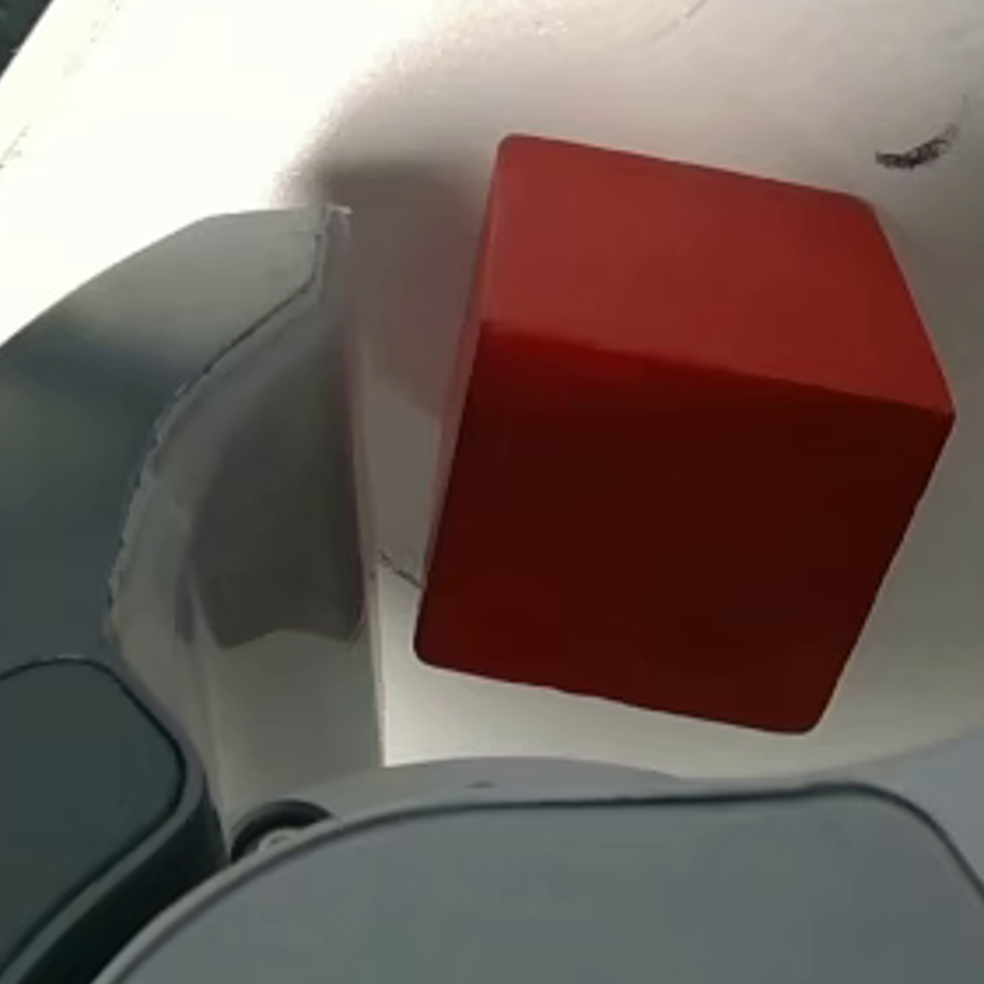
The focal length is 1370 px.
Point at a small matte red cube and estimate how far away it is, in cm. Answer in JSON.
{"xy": [677, 439], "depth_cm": 11.5}
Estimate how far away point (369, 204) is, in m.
0.15
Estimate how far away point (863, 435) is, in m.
0.11
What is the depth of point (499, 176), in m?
0.14
